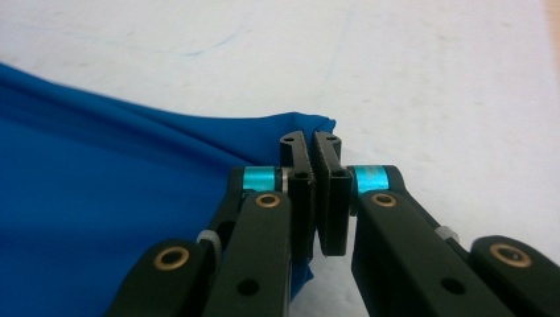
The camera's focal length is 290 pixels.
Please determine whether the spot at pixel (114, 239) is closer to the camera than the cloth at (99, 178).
yep
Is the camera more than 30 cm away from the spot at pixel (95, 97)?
nope
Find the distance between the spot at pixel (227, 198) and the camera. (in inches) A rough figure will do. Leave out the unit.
3
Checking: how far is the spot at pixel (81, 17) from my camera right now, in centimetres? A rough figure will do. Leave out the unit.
22
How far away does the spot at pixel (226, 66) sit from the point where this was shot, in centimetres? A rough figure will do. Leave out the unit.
18
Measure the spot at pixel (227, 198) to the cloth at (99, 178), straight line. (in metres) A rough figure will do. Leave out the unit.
0.08
